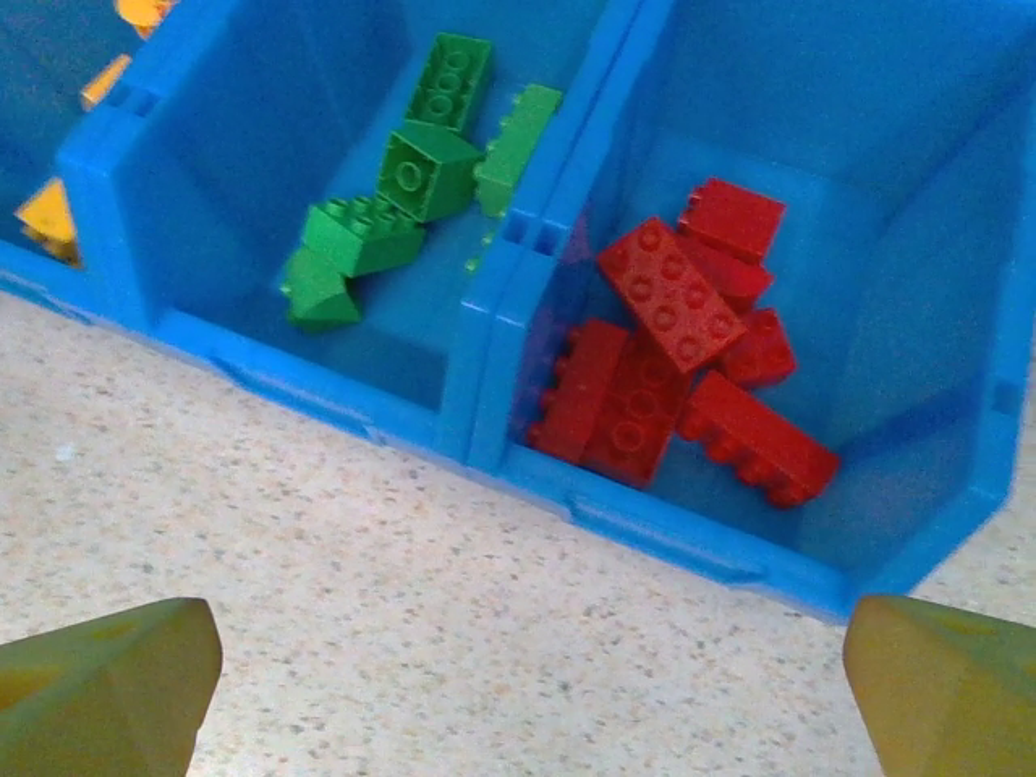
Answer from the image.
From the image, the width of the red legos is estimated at 3.5cm.
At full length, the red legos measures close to 6.4cm.
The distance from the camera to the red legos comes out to 25.7cm.
